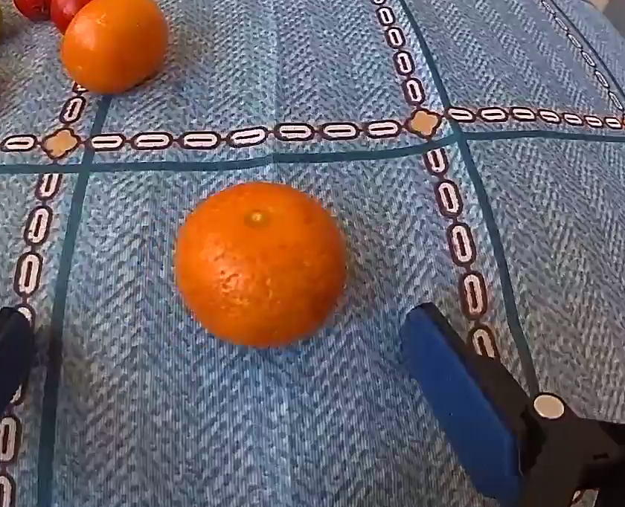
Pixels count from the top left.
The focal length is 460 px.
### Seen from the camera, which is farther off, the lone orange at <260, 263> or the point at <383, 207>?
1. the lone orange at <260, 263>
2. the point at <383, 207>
2

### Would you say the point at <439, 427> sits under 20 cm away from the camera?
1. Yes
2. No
1

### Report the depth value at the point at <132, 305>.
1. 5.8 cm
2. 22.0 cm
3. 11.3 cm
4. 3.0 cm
3

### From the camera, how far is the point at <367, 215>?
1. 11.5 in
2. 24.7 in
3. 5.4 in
3

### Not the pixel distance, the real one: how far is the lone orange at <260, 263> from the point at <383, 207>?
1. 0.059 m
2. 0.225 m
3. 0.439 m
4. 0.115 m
1

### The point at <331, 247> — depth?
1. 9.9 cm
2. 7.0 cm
1

